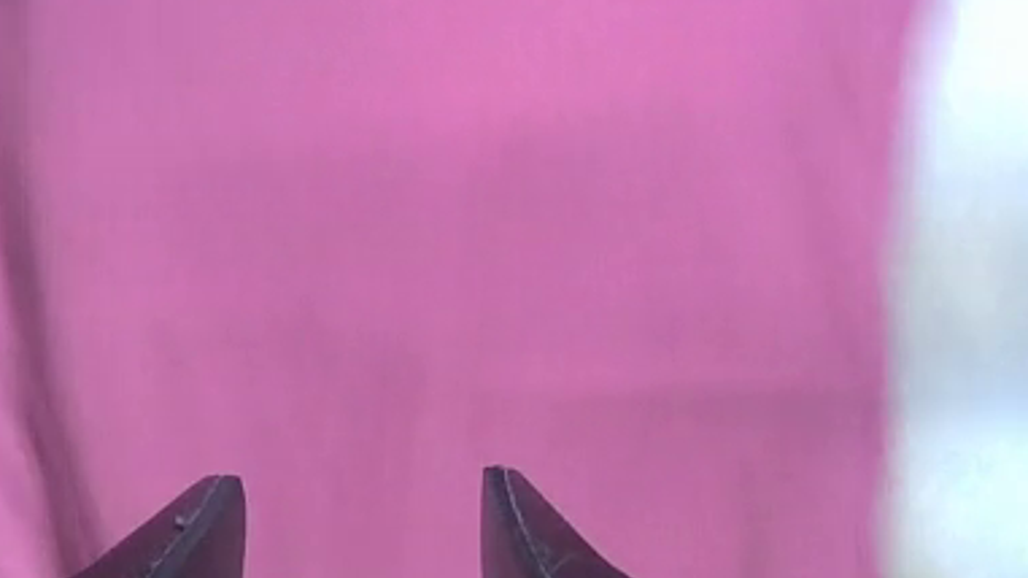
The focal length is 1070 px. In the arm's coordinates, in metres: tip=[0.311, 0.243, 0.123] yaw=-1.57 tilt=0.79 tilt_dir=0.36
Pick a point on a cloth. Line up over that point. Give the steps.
Cloth: at (346, 106)
Going straight down, the gripper lands at: (518, 385)
Error right in the image ~ -0.038 m
Error up in the image ~ 0.062 m
Image right, in the arm's axes = (cos(yaw), sin(yaw)) = (cos(-1.57), sin(-1.57)) = (0.001, -1.000)
Image up, in the arm's axes = (-sin(yaw), cos(yaw)) = (1.000, 0.001)
Move = error right * image right + error up * image up = -0.038 * (0.001, -1.000) + 0.062 * (1.000, 0.001) = (0.062, 0.038) m
Target = tip + move = (0.311, 0.243) + (0.062, 0.038) = (0.373, 0.281) m
Length of the move = sqrt(0.062**2 + 0.038**2) = 0.073 m
Lined up already (within 0.02 m)? 0.073 >= 0.02, so no
